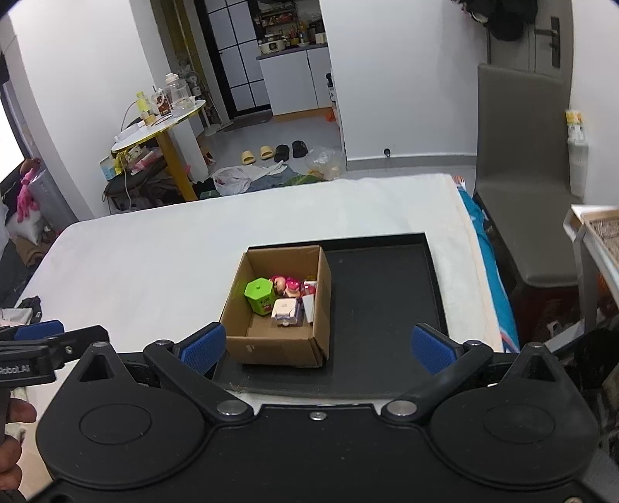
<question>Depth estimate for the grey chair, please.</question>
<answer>72.1 centimetres</answer>
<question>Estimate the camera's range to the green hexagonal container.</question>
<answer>49.2 centimetres</answer>
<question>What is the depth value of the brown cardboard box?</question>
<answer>39.8 centimetres</answer>
